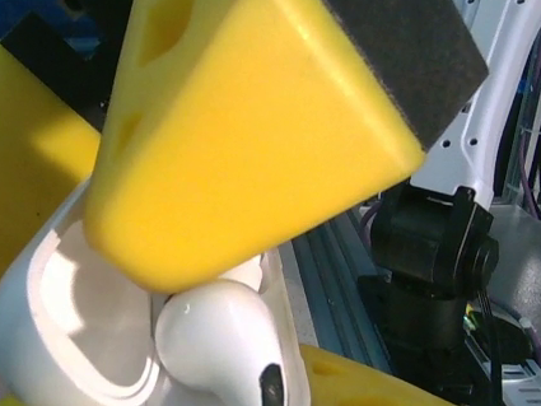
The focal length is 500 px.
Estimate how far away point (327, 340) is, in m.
0.462
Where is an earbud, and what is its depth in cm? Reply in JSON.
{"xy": [215, 332], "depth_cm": 5.7}
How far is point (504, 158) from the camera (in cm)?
65.9
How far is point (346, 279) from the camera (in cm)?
54.5
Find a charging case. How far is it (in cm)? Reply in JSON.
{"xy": [69, 335], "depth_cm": 5.2}
